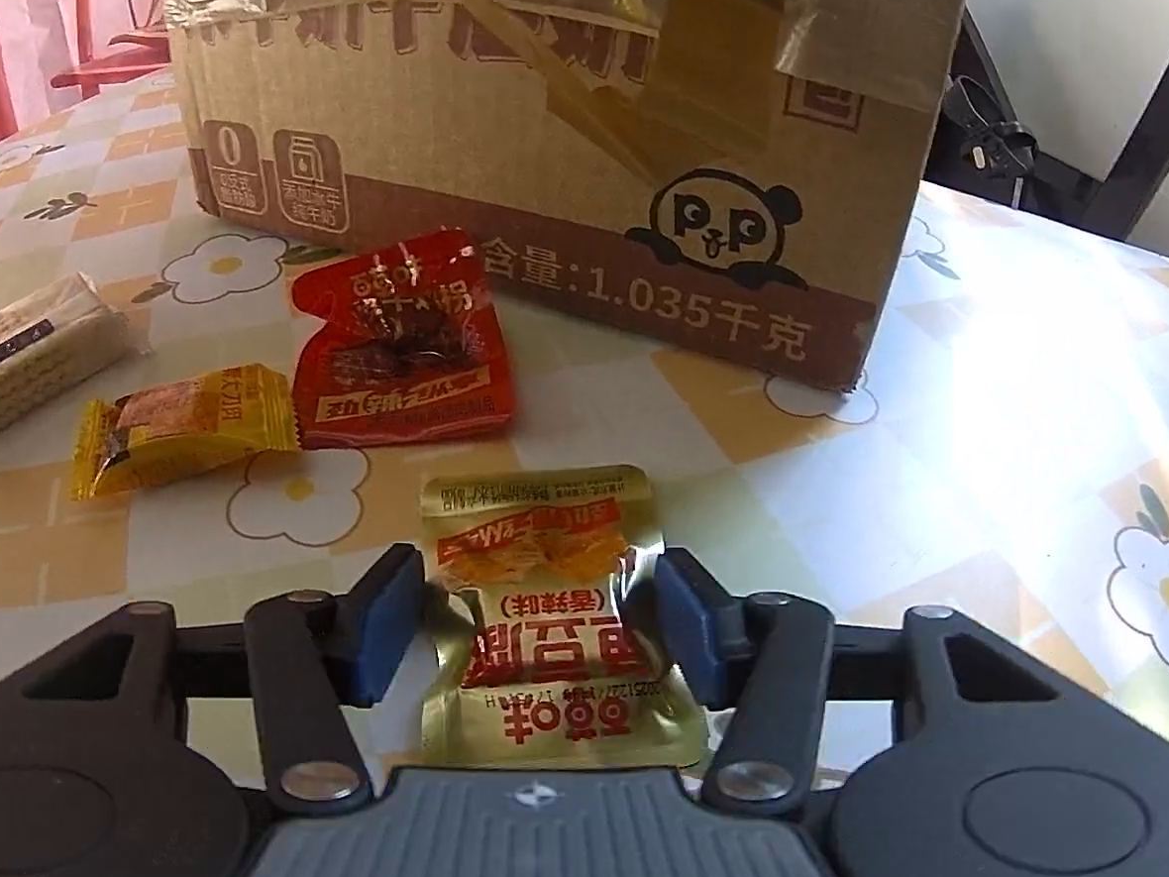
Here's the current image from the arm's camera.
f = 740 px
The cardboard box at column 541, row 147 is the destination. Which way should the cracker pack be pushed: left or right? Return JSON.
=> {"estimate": "right"}
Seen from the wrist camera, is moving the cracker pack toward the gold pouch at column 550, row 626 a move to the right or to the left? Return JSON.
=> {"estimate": "right"}
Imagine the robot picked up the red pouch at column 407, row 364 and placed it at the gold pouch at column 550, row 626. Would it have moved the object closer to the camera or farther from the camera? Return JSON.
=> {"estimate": "closer"}
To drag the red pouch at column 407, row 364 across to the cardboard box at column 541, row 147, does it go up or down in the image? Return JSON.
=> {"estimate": "up"}
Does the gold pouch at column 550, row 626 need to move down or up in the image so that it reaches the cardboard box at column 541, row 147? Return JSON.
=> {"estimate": "up"}
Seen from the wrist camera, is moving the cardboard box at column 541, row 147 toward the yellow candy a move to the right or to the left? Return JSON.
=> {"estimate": "left"}
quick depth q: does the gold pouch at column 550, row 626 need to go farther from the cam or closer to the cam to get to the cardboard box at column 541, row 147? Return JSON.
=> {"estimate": "farther"}
